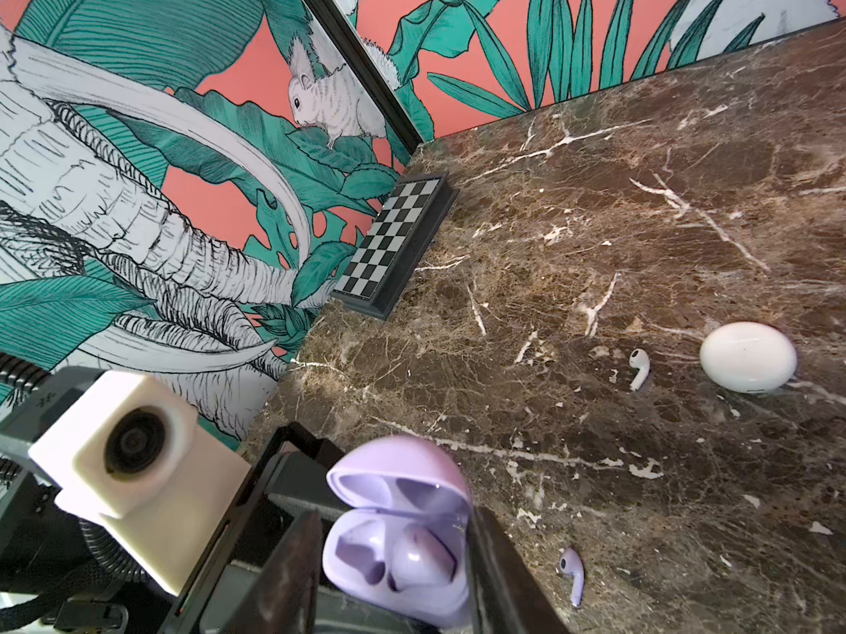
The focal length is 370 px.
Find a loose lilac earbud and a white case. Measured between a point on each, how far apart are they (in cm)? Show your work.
Loose lilac earbud: at (574, 570), depth ≈ 26.8 cm
White case: at (747, 362), depth ≈ 25.5 cm
Gap in the image plane ≈ 18.4 cm
Depth gap = 26.8 - 25.5 = 1.3 cm
Straight-line distance = sqrt(gap in the image plane^2 + depth gap^2) = sqrt(18.4^2 + 1.3^2) = 18.4 cm
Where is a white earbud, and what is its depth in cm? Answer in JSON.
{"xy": [642, 367], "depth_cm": 30.5}
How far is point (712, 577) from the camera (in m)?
0.228
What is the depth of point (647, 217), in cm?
37.9
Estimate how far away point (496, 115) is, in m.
0.685
